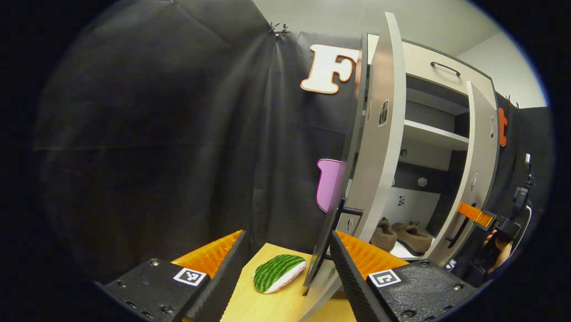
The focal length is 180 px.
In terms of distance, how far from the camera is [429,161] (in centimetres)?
55.3

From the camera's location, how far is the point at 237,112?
0.590 meters

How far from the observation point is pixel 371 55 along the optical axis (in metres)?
0.355

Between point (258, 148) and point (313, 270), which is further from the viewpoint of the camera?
point (258, 148)

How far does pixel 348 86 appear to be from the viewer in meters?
0.698

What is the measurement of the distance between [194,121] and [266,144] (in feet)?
1.425

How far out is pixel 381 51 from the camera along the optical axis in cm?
21.1

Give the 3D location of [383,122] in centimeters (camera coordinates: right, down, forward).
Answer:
(12.6, -5.5, 19.6)

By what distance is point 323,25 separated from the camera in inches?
26.47

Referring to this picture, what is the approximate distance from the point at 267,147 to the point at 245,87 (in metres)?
0.326

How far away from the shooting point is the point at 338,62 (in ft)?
2.266

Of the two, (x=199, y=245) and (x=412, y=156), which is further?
(x=412, y=156)

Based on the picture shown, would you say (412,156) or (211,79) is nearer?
(211,79)

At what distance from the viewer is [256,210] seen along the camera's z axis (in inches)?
33.23

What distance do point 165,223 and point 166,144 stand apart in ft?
0.744

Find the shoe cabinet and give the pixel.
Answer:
(434, 137)

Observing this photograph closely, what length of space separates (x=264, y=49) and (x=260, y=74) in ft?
0.488

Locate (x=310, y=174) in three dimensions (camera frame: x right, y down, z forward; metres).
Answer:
(0.119, 0.072, 0.813)

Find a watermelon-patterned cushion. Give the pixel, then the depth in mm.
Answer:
(276, 273), 531 mm

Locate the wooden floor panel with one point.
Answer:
(269, 319)
